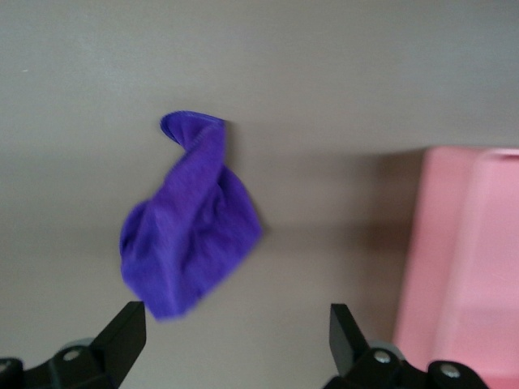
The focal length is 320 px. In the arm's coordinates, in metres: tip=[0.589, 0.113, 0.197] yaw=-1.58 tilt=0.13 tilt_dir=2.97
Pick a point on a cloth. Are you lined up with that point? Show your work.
Cloth: at (186, 237)
Where the gripper would land: (253, 207)
Error right in the image ~ -0.071 m
Error up in the image ~ -0.026 m
Image right, in the arm's axes = (cos(yaw), sin(yaw)) = (cos(-1.58), sin(-1.58)) = (-0.009, -1.000)
Image up, in the arm's axes = (-sin(yaw), cos(yaw)) = (1.000, -0.009)
Move = error right * image right + error up * image up = -0.071 * (-0.009, -1.000) + (-0.026) * (1.000, -0.009) = (-0.025, 0.071) m
New position = tip + move = (0.589, 0.113) + (-0.025, 0.071) = (0.564, 0.184) m
Length of the move = sqrt((-0.025)**2 + 0.071**2) = 0.075 m
Lined up (within 0.02 m)? 0.075 >= 0.02, so no
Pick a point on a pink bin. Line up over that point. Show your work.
Pink bin: at (458, 315)
Where the gripper would land: (253, 207)
Error right in the image ~ 0.255 m
Error up in the image ~ -0.149 m
Image right, in the arm's axes = (cos(yaw), sin(yaw)) = (cos(-1.58), sin(-1.58)) = (-0.009, -1.000)
Image up, in the arm's axes = (-sin(yaw), cos(yaw)) = (1.000, -0.009)
Move = error right * image right + error up * image up = 0.255 * (-0.009, -1.000) + (-0.149) * (1.000, -0.009) = (-0.151, -0.254) m
New position = tip + move = (0.589, 0.113) + (-0.151, -0.254) = (0.438, -0.141) m
Length of the move = sqrt((-0.151)**2 + (-0.254)**2) = 0.295 m
Lined up before moving (within 0.02 m)? 0.295 >= 0.02, so no
